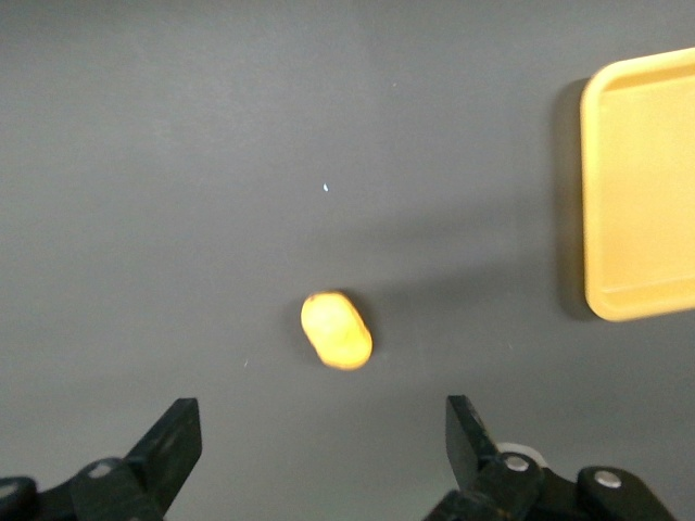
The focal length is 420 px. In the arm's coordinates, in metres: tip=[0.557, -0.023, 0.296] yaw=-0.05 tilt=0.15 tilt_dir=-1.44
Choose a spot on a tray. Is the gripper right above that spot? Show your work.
Tray: at (637, 102)
Where the gripper would land: (333, 259)
Gap right in the picture ≈ 0.305 m
Gap up in the picture ≈ 0.153 m
Picture right, in the arm's axes = (cos(yaw), sin(yaw)) = (cos(-0.05), sin(-0.05)) = (0.999, -0.050)
Picture up, in the arm's axes = (-sin(yaw), cos(yaw)) = (0.050, 0.999)
Move = gap right × picture right + gap up × picture up = 0.305 × (0.999, -0.050) + 0.153 × (0.050, 0.999) = (0.312, 0.138) m
Target = tip + move = (0.557, -0.023) + (0.312, 0.138) = (0.869, 0.115) m
Distance to move = √(0.312² + 0.138²) = 0.341 m
Lined up (within 0.02 m)? 0.341 ≥ 0.02, so no
